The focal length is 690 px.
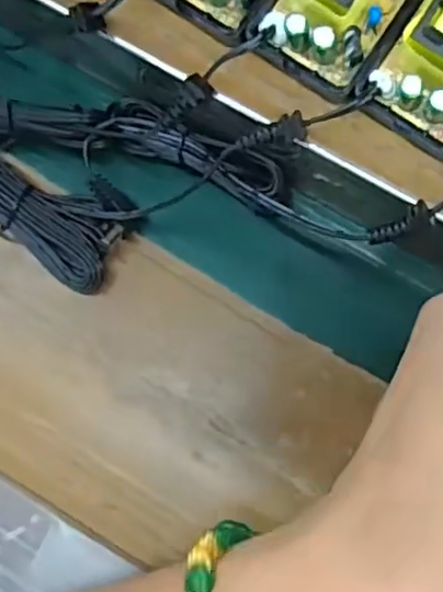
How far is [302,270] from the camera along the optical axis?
0.288 meters

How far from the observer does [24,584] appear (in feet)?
0.850

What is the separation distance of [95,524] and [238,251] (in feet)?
0.390

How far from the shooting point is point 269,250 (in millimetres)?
289

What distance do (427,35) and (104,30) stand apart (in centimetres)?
11.2

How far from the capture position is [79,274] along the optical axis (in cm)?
28.2

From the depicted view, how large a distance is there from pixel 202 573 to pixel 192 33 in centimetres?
17.8

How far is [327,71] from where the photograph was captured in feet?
0.765

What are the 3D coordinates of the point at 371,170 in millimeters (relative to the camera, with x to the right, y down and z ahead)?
(53, -44, 235)

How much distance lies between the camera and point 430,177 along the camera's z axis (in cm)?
23.0

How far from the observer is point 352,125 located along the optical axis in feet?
0.772

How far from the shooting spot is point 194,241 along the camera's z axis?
29.3 cm

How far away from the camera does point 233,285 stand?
298 millimetres

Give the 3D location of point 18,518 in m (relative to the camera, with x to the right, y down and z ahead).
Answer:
(-0.073, 0.081, 0.267)

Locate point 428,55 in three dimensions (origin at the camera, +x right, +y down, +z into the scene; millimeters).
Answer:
(66, -77, 211)
